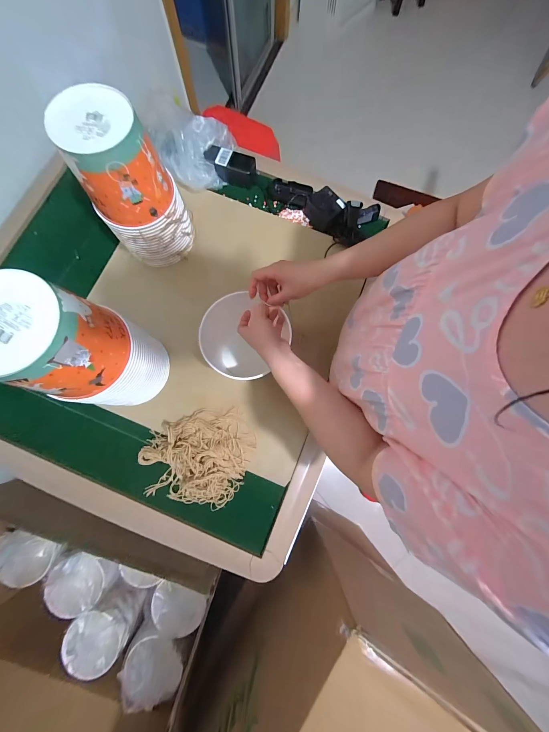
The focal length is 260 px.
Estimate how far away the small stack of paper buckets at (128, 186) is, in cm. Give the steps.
Edges: (69, 87), (178, 261)
Real span ~ 40.3 cm
Span in the image = sqrt((178 - 69)**2 + (261 - 87)**2) = 205 px
Depth = focal length * real span / span in the image = 260 * 40.3 / 205 = 51.1 cm
